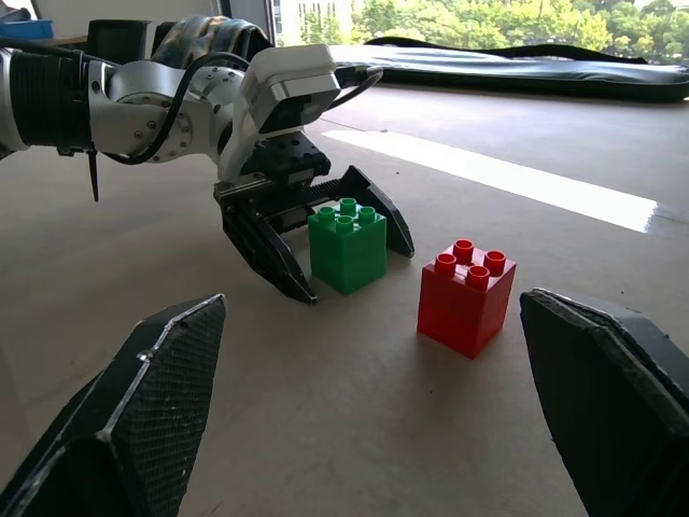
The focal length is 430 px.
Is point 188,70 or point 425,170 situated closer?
point 188,70

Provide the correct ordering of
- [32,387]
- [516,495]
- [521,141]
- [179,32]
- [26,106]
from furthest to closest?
[179,32], [521,141], [26,106], [32,387], [516,495]

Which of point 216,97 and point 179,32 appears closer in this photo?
point 216,97

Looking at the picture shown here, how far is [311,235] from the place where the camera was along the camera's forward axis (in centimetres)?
24.6

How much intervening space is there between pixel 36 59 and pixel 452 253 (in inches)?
10.94

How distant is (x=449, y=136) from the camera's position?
0.470m

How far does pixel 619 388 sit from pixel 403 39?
903 millimetres

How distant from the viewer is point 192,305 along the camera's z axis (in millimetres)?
88

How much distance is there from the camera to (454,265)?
0.188 meters

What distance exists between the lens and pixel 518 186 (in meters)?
0.353

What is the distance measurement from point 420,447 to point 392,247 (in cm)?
14.3

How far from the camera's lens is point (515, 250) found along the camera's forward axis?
273mm

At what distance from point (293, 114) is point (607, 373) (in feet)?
0.725

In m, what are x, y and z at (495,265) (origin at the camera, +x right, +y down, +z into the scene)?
(0.068, 0.004, 0.183)

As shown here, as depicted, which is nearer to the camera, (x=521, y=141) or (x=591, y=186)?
(x=591, y=186)

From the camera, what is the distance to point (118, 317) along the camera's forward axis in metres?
0.235

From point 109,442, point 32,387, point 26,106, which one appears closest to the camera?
point 109,442

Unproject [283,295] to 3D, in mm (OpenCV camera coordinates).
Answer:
(-31, 23, 249)

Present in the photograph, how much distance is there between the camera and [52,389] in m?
0.192

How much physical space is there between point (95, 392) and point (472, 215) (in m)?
0.291

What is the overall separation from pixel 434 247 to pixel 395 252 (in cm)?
2.6

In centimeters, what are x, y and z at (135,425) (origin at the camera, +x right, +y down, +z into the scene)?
(-2.9, 2.4, 6.1)

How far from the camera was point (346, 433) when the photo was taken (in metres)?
0.170
